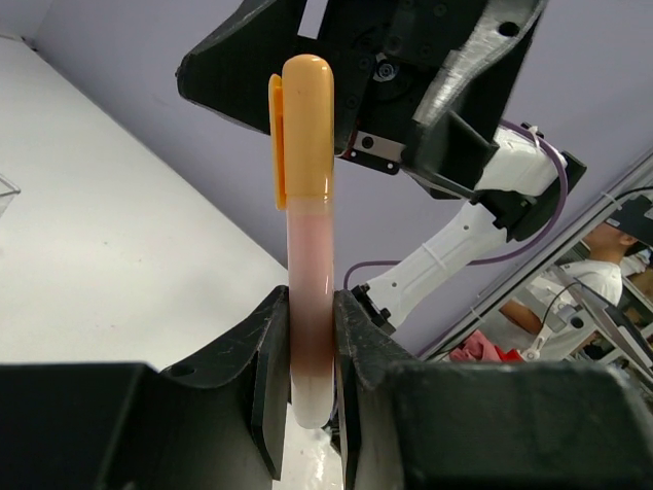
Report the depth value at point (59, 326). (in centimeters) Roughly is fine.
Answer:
I'd say 36 centimeters.
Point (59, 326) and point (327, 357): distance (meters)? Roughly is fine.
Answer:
About 0.38 meters apart.
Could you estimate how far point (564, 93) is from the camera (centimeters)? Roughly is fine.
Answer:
Estimated at 71 centimeters.
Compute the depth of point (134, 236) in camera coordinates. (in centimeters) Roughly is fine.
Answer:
Roughly 54 centimeters.
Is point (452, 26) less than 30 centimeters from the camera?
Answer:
yes
